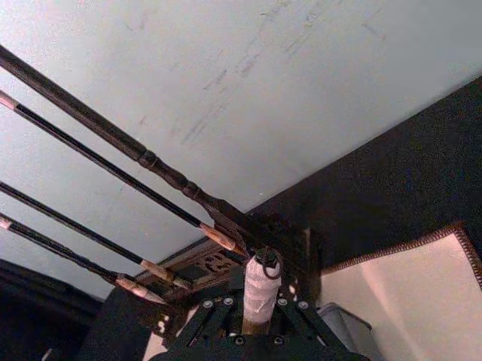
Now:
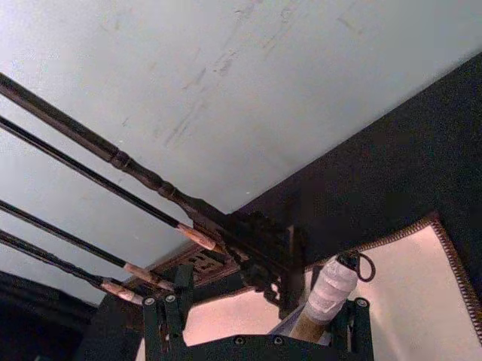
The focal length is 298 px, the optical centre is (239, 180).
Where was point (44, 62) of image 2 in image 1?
[67, 59]
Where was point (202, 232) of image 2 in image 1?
[222, 232]
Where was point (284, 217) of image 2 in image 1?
[298, 220]
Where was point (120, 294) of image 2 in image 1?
[134, 290]
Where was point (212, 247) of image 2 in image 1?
[232, 248]
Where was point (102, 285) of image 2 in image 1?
[116, 280]
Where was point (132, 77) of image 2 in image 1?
[153, 76]
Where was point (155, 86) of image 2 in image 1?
[175, 85]
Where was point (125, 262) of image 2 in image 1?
[142, 259]
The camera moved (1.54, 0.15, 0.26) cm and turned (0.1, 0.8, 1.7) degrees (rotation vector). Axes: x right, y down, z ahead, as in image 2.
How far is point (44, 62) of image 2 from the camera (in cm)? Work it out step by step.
Same point in image 1: (67, 59)
Lens distortion: small
Corrected for the turn = (67, 59) rotated by (-0.1, -0.8, -1.7) degrees = (58, 64)
Disparity in x = 58 - 44 = 14 px
Pixels from centre = 58 - 239 = -181 px
Depth = (focal length * move right - pixels from centre * move ahead) / disparity = (298 * 1.54 - (-181) * 0.26) / 14 = (458.92 - (-47.06)) / 14 = 505.98 / 14 = 36.1 cm
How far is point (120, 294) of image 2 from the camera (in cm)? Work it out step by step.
Same point in image 1: (134, 290)
Lens distortion: small
Corrected for the turn = (134, 290) rotated by (-0.1, -0.8, -1.7) degrees = (133, 294)
Disparity in x = 133 - 120 = 13 px
Pixels from centre = 133 - 239 = -106 px
Depth = (focal length * move right - pixels from centre * move ahead) / disparity = (298 * 1.54 - (-106) * 0.26) / 13 = (458.92 - (-27.56)) / 13 = 486.48 / 13 = 37.4 cm
